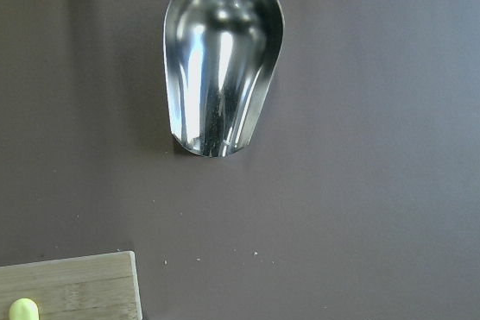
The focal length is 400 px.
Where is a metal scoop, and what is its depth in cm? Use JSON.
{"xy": [222, 43], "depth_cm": 33.5}
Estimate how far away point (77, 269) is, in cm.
33.3
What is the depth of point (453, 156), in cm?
37.2
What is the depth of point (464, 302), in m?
0.37
